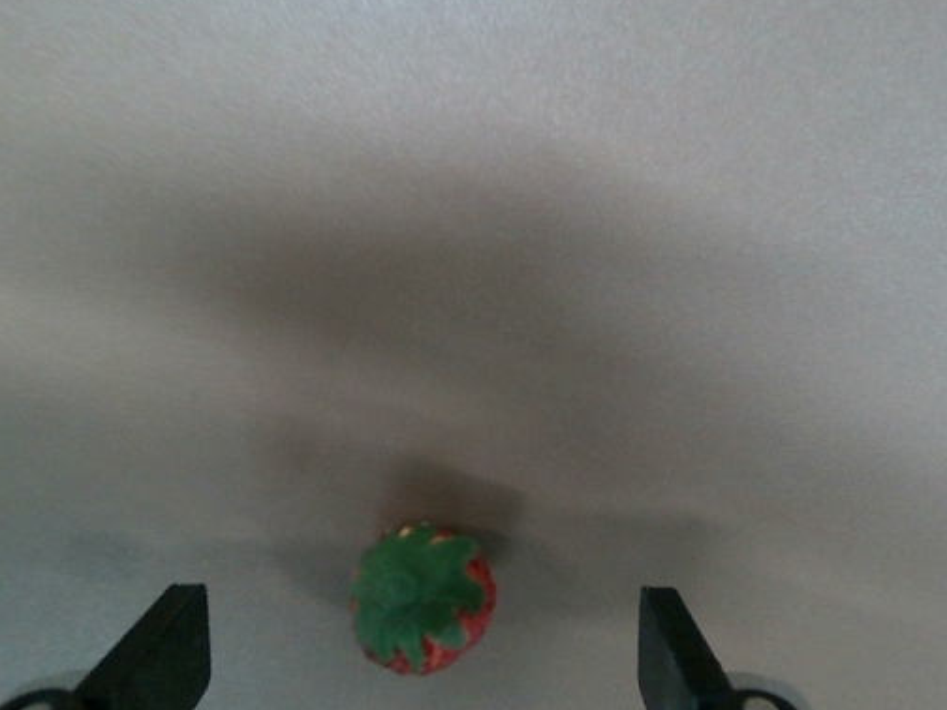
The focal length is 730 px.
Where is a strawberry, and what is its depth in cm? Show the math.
Pixel: (421, 586)
Opposite edges: (403, 672), (442, 529)
Size in pixels = √((442 − 403)² + (672 − 529)²) = 148 px
True size ≈ 3.0 cm
Depth = focal length × true size / size in pixels = 730 × 3.0 / 148 = 14.8 cm
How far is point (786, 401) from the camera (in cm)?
16.4
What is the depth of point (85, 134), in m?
0.137
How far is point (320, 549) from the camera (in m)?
0.169
